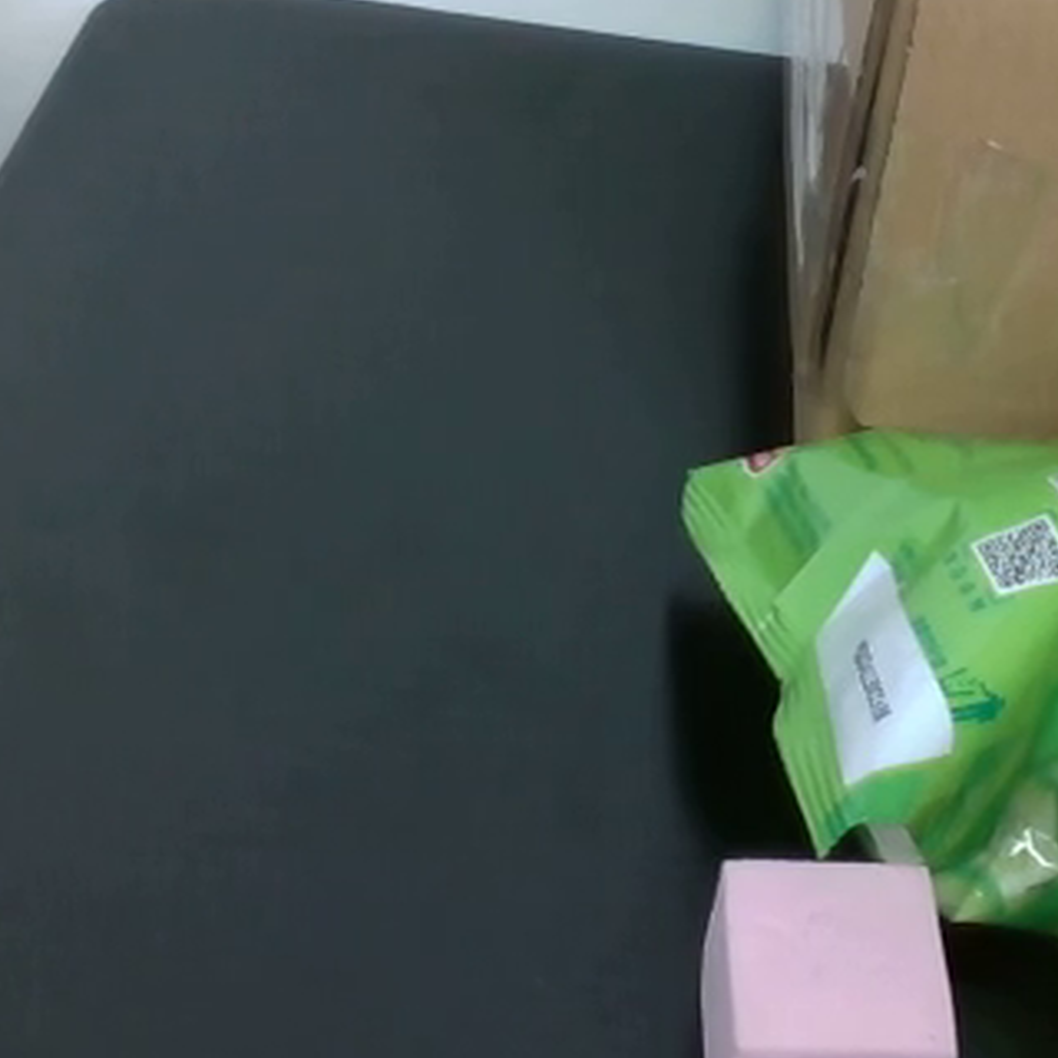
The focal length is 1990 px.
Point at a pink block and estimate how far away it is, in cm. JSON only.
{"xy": [824, 957], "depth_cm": 29.3}
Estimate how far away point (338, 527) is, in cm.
40.2
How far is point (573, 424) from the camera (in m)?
0.438
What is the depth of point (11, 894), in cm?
32.5
